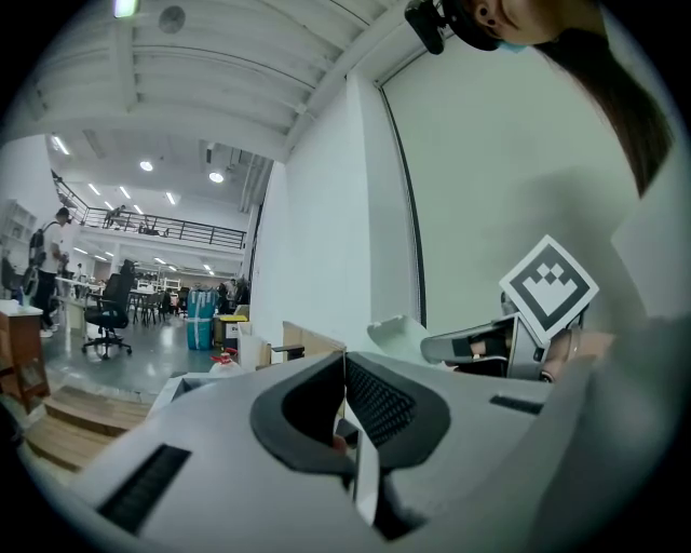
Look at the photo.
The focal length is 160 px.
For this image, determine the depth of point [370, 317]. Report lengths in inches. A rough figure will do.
15 inches or so.
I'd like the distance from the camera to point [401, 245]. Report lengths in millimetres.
About 522 millimetres.
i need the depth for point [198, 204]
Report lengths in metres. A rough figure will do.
Estimated at 4.74 metres.
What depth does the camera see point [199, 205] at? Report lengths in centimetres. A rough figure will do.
That's 478 centimetres.
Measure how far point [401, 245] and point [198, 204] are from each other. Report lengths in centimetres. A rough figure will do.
I'd say 765 centimetres.
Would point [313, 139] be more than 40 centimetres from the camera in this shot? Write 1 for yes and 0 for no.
1
